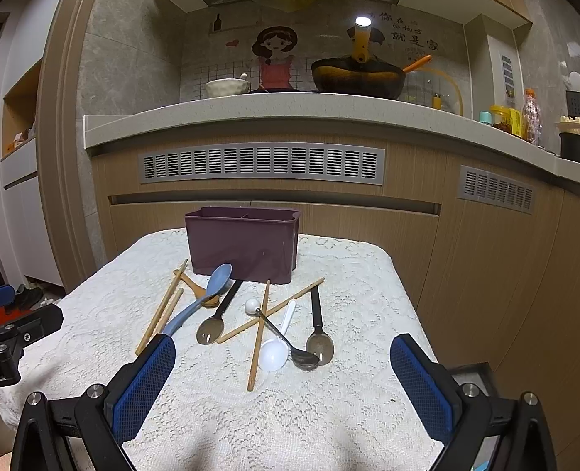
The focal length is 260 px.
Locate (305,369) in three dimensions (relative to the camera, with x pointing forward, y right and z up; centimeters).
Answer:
(23.4, 1.7, -13.5)

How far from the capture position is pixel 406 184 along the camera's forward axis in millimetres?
500

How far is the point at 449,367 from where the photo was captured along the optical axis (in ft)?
2.157

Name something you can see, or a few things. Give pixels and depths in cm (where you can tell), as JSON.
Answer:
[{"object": "ball-ended metal spoon", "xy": [285, 337], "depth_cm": 27.5}, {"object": "white lace cloth", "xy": [285, 414]}, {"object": "purple divided utensil box", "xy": [243, 244], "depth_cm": 38.0}, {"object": "wooden spoon", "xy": [197, 292], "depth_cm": 35.8}]

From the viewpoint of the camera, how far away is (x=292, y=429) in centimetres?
16.7

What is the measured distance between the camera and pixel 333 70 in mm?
585

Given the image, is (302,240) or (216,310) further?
(302,240)

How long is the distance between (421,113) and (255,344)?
50.2 centimetres

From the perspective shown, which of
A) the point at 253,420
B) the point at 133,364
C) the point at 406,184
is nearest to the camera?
the point at 133,364

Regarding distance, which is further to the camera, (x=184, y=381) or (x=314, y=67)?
(x=314, y=67)

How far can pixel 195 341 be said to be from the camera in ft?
0.865

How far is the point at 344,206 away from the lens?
0.537m

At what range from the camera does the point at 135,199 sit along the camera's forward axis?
0.594m

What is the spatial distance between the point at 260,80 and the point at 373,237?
32.98 inches

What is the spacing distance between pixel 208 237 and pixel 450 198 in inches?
19.98

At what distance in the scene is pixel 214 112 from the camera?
1.556 feet

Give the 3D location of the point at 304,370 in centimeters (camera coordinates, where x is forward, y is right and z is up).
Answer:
(23.2, 1.5, -13.6)

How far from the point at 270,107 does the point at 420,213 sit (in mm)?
388
